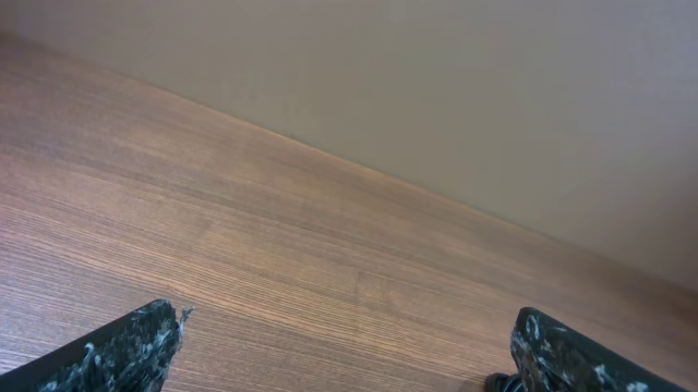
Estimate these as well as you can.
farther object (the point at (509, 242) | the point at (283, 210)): the point at (509, 242)
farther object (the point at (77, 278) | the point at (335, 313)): the point at (335, 313)
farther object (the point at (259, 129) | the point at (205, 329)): the point at (259, 129)
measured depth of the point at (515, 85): 0.565 metres
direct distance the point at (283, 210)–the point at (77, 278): 0.212 metres
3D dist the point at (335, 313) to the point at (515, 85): 0.466 metres
